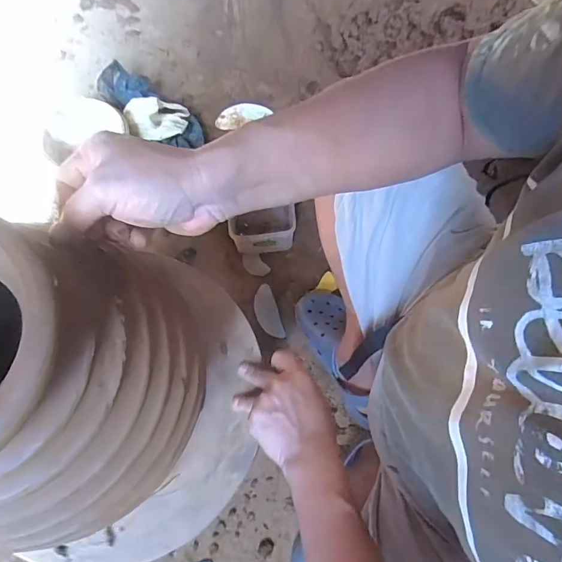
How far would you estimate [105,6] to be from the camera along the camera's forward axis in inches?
44.99

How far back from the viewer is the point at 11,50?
53.27 inches

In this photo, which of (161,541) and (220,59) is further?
(220,59)

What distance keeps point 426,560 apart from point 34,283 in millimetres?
454

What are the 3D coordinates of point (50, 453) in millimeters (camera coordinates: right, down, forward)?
(-151, 113, 260)

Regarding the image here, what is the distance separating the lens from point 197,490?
48.5 centimetres

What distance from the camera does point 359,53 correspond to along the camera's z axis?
0.960 meters

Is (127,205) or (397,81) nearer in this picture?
(127,205)

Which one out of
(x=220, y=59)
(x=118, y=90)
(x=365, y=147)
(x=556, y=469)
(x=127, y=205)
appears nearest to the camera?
(x=556, y=469)

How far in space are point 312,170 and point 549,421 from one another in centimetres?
23.1

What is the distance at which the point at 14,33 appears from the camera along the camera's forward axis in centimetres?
135.6

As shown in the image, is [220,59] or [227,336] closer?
[227,336]

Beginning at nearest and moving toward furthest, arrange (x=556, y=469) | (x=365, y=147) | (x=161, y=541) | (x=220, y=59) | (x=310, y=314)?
(x=556, y=469) → (x=365, y=147) → (x=161, y=541) → (x=310, y=314) → (x=220, y=59)

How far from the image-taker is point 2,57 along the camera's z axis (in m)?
1.363

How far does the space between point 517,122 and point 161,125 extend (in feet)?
2.435

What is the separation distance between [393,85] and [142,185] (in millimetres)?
211

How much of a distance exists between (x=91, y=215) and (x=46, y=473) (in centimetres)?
17.8

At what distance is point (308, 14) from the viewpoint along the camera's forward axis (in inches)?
40.64

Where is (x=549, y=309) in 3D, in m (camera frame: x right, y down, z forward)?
(0.145, 0.017, 0.231)

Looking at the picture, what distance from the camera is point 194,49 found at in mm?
1117

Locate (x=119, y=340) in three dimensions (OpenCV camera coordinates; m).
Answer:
(-0.115, 0.043, 0.291)

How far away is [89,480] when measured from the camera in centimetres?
28.8
